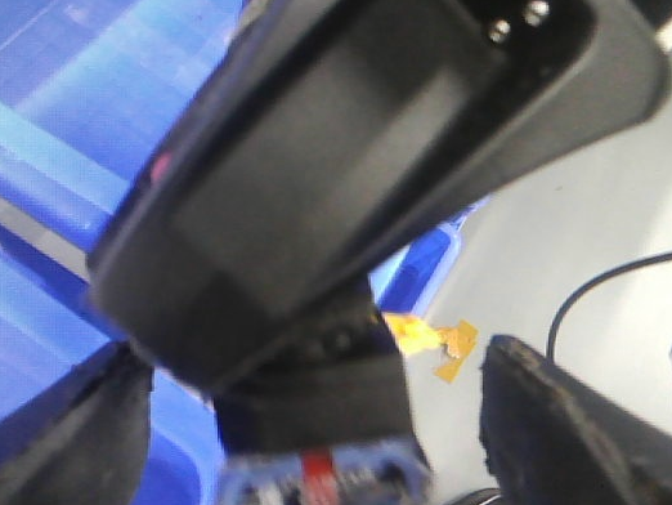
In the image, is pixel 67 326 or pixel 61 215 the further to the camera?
pixel 61 215

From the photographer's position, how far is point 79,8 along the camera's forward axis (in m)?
0.464

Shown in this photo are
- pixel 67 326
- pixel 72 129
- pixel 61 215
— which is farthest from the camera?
pixel 72 129

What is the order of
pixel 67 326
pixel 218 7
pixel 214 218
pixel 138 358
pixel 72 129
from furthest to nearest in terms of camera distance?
pixel 218 7
pixel 72 129
pixel 67 326
pixel 138 358
pixel 214 218

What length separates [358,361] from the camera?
10.7cm

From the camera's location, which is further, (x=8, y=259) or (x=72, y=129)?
(x=72, y=129)

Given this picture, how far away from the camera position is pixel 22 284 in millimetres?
227

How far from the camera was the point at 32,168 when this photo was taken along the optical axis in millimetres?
240

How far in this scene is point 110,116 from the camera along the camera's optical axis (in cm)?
43.6

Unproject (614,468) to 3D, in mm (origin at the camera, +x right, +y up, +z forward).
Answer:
(33, -26, 78)

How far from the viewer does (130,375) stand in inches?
4.00

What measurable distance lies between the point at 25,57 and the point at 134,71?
75 millimetres

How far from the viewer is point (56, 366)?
0.362m

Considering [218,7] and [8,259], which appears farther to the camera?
[218,7]

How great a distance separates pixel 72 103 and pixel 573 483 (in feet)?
1.407

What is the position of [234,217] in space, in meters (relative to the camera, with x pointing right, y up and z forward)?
(-0.013, 0.004, 0.078)

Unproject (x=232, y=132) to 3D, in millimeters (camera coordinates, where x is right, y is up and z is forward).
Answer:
(-13, 15, 78)

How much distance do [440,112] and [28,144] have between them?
208mm

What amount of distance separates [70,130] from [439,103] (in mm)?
398

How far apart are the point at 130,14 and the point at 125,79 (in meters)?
0.061

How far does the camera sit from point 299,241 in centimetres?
8.0

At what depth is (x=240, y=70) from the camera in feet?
0.256
